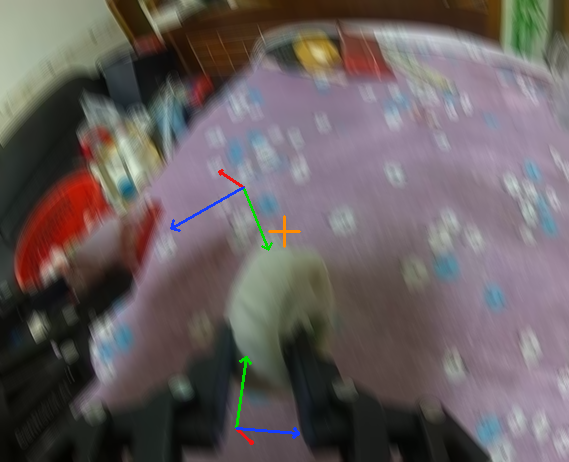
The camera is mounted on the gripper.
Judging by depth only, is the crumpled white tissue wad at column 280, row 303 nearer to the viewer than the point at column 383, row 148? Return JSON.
{"answer": true}

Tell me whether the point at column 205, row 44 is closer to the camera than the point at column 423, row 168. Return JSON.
{"answer": false}

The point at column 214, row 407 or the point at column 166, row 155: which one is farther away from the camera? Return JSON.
{"answer": "point at column 166, row 155"}

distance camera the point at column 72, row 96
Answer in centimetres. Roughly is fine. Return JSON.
{"answer_cm": 93}

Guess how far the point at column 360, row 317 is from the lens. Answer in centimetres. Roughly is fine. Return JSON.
{"answer_cm": 22}

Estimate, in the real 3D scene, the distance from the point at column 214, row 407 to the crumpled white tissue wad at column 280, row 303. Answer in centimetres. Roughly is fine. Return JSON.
{"answer_cm": 4}

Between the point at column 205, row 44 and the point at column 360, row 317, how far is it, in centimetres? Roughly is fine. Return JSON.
{"answer_cm": 118}

